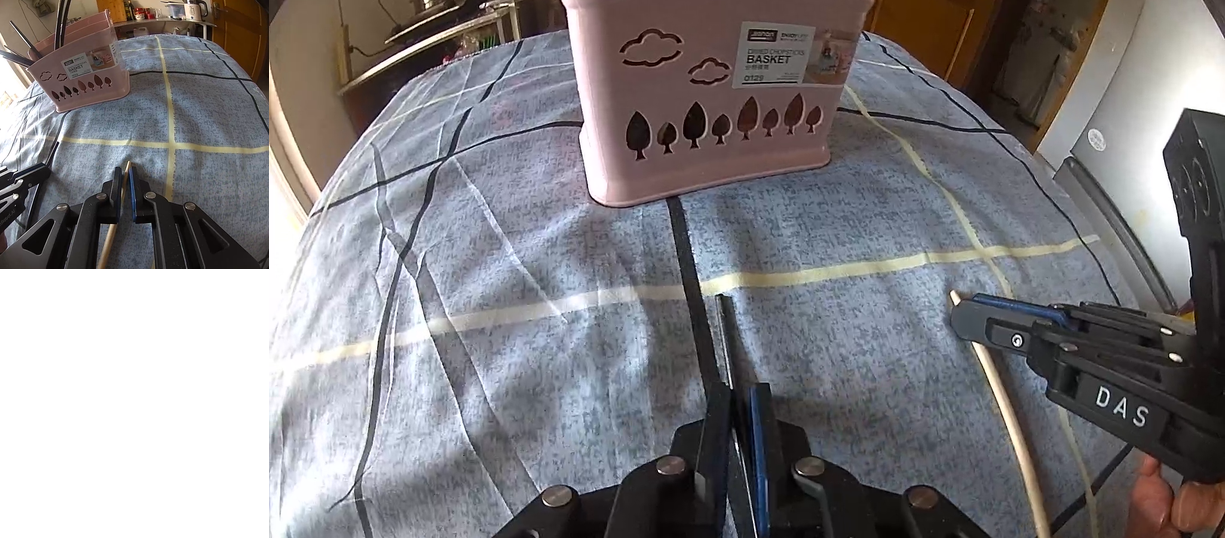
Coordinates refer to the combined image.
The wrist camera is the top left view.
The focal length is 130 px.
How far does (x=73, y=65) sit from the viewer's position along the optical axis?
0.468 feet

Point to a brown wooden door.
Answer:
[236, 34]

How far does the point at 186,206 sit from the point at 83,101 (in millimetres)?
203

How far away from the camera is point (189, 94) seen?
0.553 ft

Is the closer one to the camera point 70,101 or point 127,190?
point 127,190

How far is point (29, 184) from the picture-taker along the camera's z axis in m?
0.10

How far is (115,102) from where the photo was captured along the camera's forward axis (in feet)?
0.60

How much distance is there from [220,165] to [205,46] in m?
0.39

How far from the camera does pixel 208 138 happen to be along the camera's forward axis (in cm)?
12.8

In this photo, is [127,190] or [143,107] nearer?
[127,190]

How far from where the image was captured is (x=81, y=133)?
0.17 metres

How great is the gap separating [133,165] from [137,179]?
3.2cm

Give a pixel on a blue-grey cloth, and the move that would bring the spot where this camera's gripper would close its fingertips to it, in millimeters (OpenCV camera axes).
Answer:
(208, 115), offset (104, -65, 16)

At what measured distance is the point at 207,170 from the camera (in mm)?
110

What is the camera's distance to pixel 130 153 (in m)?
0.14

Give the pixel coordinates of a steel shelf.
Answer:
(166, 19)

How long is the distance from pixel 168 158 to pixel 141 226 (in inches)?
2.85

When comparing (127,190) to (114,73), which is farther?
(114,73)

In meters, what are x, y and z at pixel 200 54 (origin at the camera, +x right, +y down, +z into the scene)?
(0.178, -0.210, 0.252)

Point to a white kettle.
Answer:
(194, 9)

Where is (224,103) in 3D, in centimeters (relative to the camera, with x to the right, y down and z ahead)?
(13.3, -4.6, 15.0)
